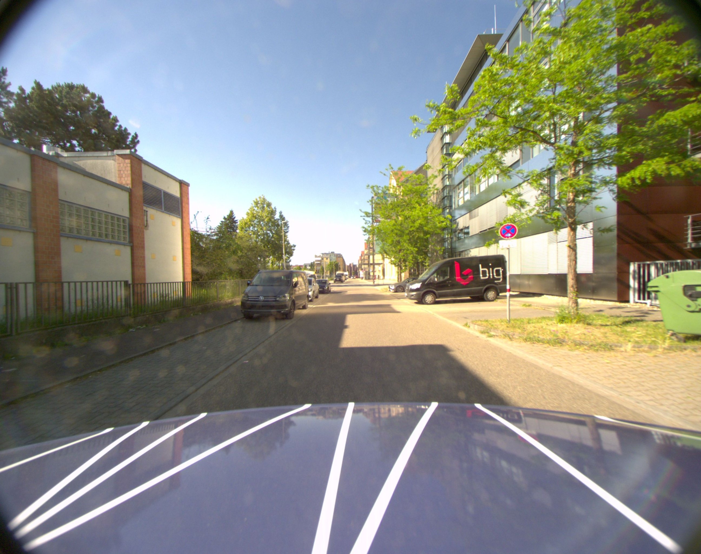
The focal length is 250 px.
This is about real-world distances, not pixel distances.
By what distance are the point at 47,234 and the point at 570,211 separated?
13530mm

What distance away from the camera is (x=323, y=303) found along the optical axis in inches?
642

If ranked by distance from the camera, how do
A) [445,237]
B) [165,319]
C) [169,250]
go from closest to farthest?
[165,319] → [169,250] → [445,237]

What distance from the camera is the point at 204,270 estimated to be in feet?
52.0

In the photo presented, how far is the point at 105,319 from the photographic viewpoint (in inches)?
265

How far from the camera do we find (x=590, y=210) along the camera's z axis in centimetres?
556

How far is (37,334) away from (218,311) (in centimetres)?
652

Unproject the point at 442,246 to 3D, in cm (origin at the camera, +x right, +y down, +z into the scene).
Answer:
(974, -358, 2653)

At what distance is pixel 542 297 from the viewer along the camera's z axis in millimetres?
13482

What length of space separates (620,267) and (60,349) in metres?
17.6

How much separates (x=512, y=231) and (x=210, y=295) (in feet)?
40.7

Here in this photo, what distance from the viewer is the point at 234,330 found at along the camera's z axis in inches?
319

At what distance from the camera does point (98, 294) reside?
26.1 ft

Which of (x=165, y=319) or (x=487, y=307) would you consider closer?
(x=165, y=319)

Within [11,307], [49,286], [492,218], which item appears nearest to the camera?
[11,307]

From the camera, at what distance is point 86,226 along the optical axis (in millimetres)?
7741

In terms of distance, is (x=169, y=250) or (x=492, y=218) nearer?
(x=169, y=250)

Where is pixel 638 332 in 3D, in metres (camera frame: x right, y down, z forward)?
(7.06, 1.29, 6.06)

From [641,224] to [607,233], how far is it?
363cm

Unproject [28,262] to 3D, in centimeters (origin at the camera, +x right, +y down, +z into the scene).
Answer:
(-828, -44, 630)

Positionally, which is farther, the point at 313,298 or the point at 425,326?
the point at 313,298

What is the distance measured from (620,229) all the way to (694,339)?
715cm

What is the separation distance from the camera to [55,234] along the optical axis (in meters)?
6.78
